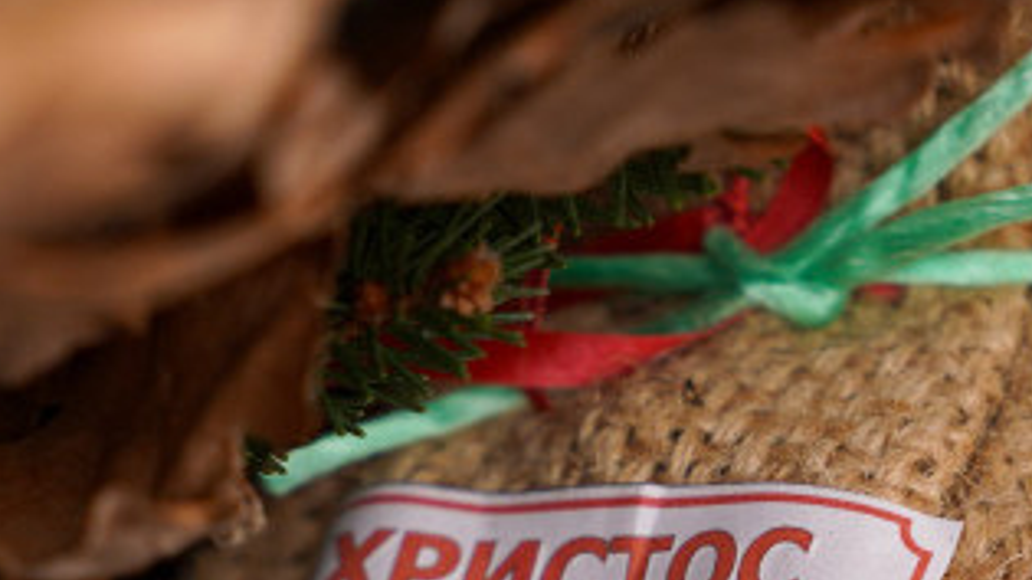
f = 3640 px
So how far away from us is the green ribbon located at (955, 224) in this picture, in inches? about 10.5 in
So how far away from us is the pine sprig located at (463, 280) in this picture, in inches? about 9.8 in
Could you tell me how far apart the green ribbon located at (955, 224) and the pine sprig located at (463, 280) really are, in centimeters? about 4.0 cm
